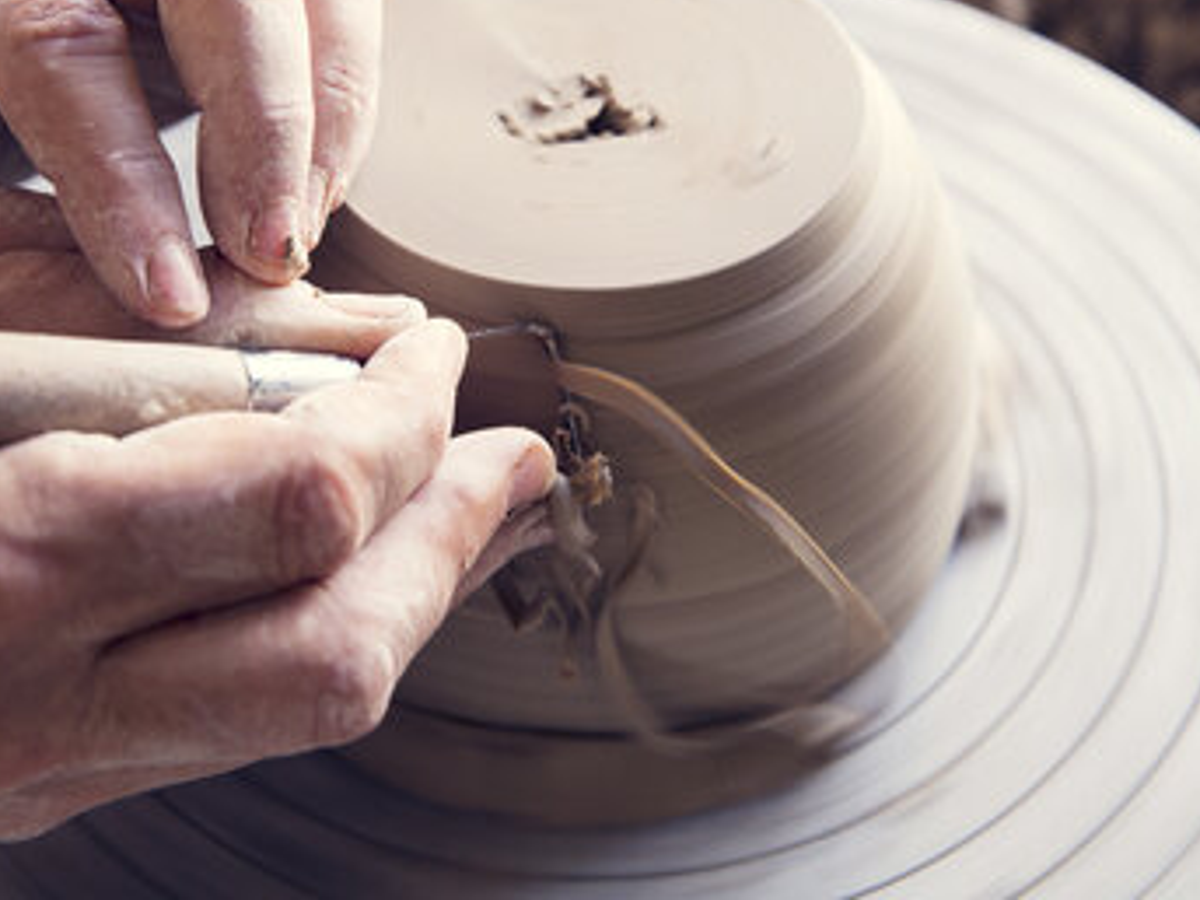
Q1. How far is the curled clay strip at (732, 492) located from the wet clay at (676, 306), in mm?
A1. Roughly 26mm in a straight line.

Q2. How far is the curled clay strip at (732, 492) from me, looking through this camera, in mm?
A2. Close to 321mm.

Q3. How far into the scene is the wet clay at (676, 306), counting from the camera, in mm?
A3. Its depth is about 317mm.

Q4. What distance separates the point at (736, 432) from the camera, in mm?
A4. Somewhere near 324mm.

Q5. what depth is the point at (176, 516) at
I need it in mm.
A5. Maybe 273mm.

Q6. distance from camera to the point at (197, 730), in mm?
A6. 280mm.

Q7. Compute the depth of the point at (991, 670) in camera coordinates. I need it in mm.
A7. Roughly 369mm.

